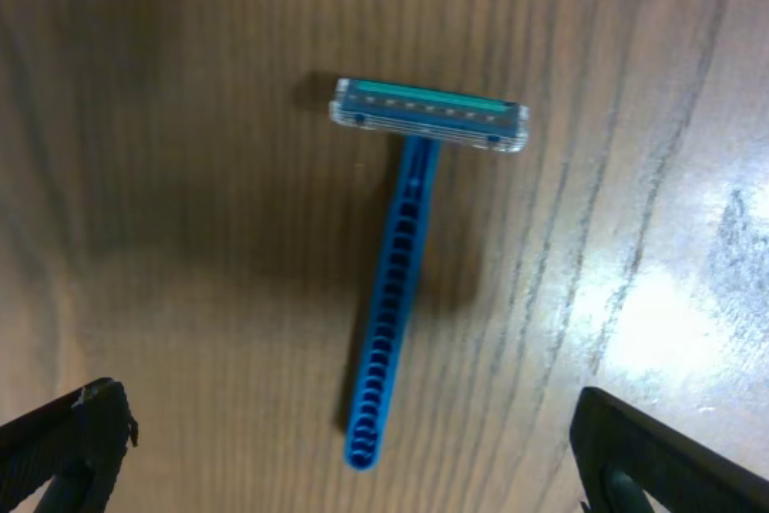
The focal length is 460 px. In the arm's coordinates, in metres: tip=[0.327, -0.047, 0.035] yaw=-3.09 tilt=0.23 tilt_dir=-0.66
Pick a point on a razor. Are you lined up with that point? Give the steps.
Razor: at (400, 285)
Going straight down, the gripper lands at: (368, 338)
Error right in the picture ≈ 0.009 m
Error up in the picture ≈ 0.016 m
Picture right, in the arm's axes = (cos(yaw), sin(yaw)) = (cos(-3.09), sin(-3.09)) = (-0.999, -0.052)
Picture up, in the arm's axes = (-sin(yaw), cos(yaw)) = (0.052, -0.999)
Move = error right × picture right + error up × picture up = 0.009 × (-0.999, -0.052) + 0.016 × (0.052, -0.999) = (-0.008, -0.016) m
Target = tip + move = (0.327, -0.047) + (-0.008, -0.016) = (0.319, -0.063) m
Distance to move = √((-0.008)² + (-0.016)²) = 0.018 m
Lined up (within 0.02 m)? 0.018 < 0.02, so yes
